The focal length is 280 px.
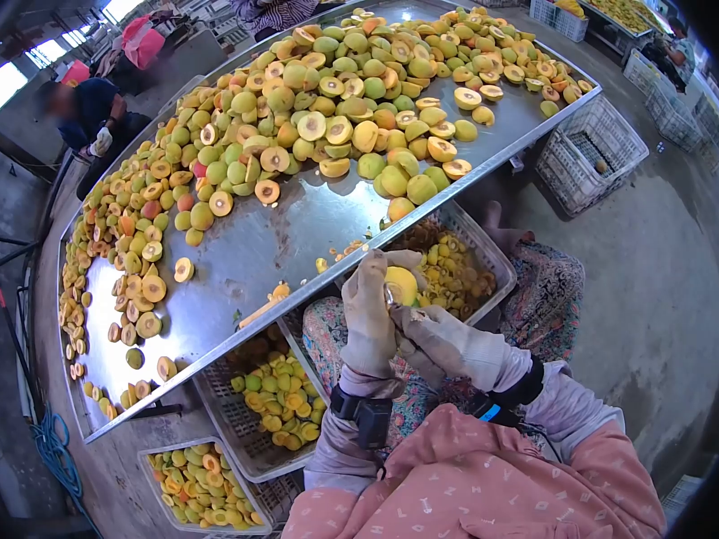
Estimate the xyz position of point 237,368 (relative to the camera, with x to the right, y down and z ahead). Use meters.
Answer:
(-0.396, 0.327, 0.801)

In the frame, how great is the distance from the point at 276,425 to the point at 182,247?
0.590 meters

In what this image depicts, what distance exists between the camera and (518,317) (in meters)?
0.469

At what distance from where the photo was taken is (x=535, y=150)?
0.830 metres

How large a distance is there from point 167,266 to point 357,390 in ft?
2.038

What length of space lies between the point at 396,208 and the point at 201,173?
513 mm

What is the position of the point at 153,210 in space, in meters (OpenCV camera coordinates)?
(-0.603, -0.173, 0.633)

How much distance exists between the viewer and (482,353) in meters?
0.259

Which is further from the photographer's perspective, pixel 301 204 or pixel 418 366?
pixel 301 204

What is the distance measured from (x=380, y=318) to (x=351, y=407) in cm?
11.8

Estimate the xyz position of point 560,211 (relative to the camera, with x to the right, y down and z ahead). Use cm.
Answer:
(77.1, -21.4, 83.4)

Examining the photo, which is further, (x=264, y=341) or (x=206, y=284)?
(x=264, y=341)

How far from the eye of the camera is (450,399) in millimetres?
489

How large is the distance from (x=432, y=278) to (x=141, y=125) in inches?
53.18

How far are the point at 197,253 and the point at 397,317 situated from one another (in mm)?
550

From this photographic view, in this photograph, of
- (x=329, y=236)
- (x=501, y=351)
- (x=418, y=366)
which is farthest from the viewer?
(x=329, y=236)

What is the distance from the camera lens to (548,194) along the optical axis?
2.844 feet

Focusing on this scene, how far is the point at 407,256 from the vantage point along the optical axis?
294mm

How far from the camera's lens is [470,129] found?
1.773 feet

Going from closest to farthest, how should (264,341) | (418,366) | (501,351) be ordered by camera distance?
(501,351)
(418,366)
(264,341)

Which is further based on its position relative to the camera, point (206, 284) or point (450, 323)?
point (206, 284)

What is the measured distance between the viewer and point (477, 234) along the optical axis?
24.45 inches

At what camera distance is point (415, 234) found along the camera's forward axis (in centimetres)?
77.9
